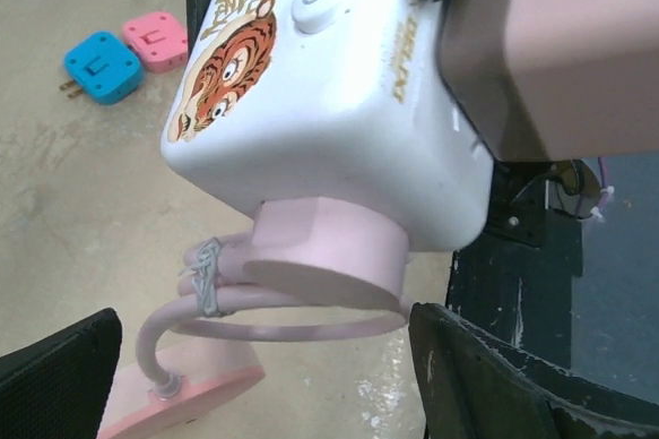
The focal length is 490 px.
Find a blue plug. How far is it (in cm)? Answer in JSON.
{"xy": [102, 65], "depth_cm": 45.2}
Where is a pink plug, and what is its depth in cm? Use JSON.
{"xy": [155, 34], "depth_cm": 49.2}
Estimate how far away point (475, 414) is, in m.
0.101
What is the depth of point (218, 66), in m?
0.107
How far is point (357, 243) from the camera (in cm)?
10.2
